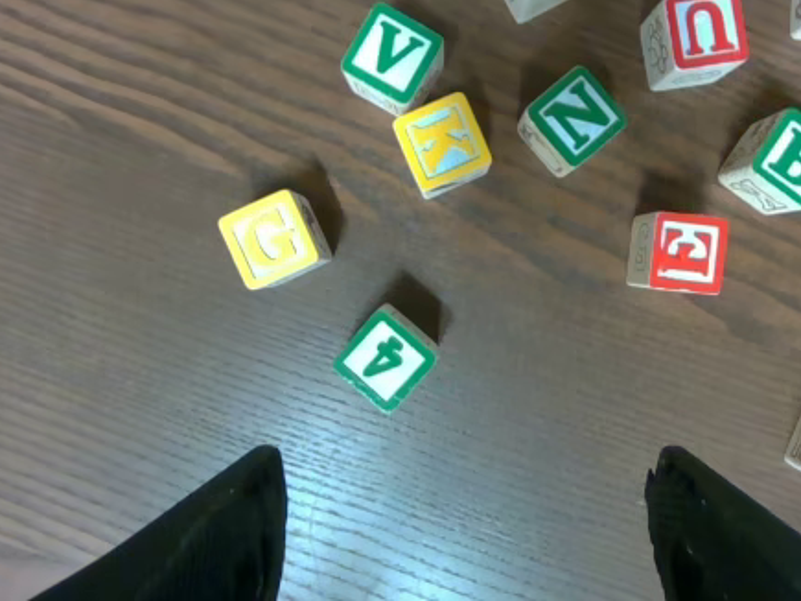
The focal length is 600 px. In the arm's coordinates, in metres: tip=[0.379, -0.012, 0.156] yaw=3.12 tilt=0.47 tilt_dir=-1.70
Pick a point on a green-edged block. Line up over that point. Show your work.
Green-edged block: at (387, 360)
Where the gripper would land: (440, 361)
Error right in the picture ≈ -0.021 m
Error up in the picture ≈ 0.001 m
Picture right, in the arm's axes = (cos(yaw), sin(yaw)) = (cos(3.12), sin(3.12)) = (-1.000, 0.022)
Picture up, in the arm's axes = (-sin(yaw), cos(yaw)) = (-0.022, -1.000)
Move = error right · picture right + error up · picture up = -0.021 · (-1.000, 0.022) + 0.001 · (-0.022, -1.000) = (0.021, -0.001) m
Target = tip + move = (0.379, -0.012) + (0.021, -0.001) = (0.400, -0.013) m
Distance to move = √(0.021² + (-0.001)²) = 0.021 m
Lined up before the move (within 0.02 m)? 0.021 ≥ 0.02, so no
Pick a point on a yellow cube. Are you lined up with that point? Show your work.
Yellow cube: at (441, 137)
Where the gripper would land: (440, 361)
Error right in the picture ≈ -0.001 m
Error up in the picture ≈ 0.086 m
Picture right, in the arm's axes = (cos(yaw), sin(yaw)) = (cos(3.12), sin(3.12)) = (-1.000, 0.022)
Picture up, in the arm's axes = (-sin(yaw), cos(yaw)) = (-0.022, -1.000)
Move = error right · picture right + error up · picture up = -0.001 · (-1.000, 0.022) + 0.086 · (-0.022, -1.000) = (-0.001, -0.086) m
Target = tip + move = (0.379, -0.012) + (-0.001, -0.086) = (0.378, -0.098) m
Distance to move = √((-0.001)² + (-0.086)²) = 0.086 m
Lined up (within 0.02 m)? 0.086 ≥ 0.02, so no
